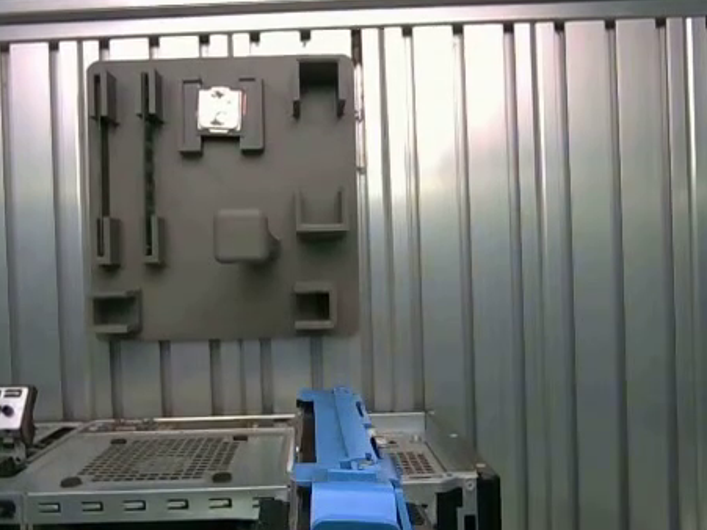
* **depth to the spot at pixel x=16, y=500:** 29.9 cm.
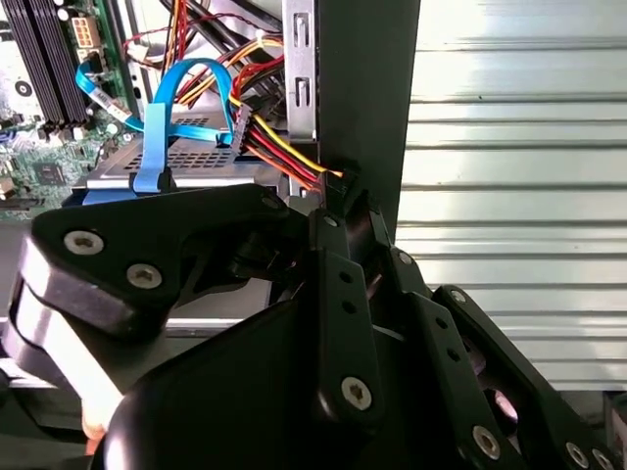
* **depth to the spot at pixel x=50, y=329:** 7.0 cm.
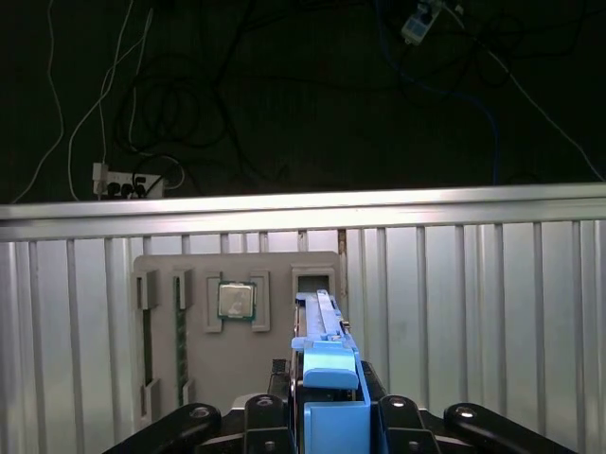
* **depth to the spot at pixel x=398, y=222:** 38.1 cm.
